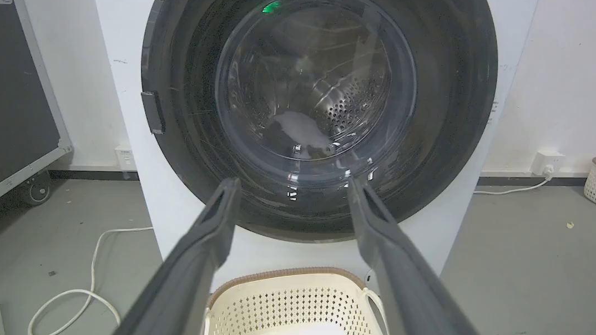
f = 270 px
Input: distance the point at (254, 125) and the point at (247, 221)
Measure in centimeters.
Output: Straight-line distance, the point at (254, 125) to the point at (247, 221): 16.8 centimetres.
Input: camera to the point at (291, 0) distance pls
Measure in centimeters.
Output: From the viewpoint of this photo, the point at (291, 0) is 36.2 centimetres away.
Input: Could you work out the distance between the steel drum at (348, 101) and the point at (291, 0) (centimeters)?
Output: Measured in 3D, the distance from the steel drum at (348, 101) to the point at (291, 0) is 17.7 centimetres.
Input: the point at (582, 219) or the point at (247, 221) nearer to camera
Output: Of the point at (582, 219) and the point at (247, 221), the shallower in depth is the point at (247, 221).
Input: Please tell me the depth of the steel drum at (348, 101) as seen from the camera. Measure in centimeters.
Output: Seen from the camera, the steel drum at (348, 101) lies at a depth of 45.9 centimetres.
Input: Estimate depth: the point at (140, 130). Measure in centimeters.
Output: From the viewpoint of this photo, the point at (140, 130) is 43.9 centimetres away.
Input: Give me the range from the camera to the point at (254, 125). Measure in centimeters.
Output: Measured from the camera, the point at (254, 125) is 47.1 centimetres away.
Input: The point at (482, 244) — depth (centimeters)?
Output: The z-distance from the camera to the point at (482, 244) is 82.5 centimetres.
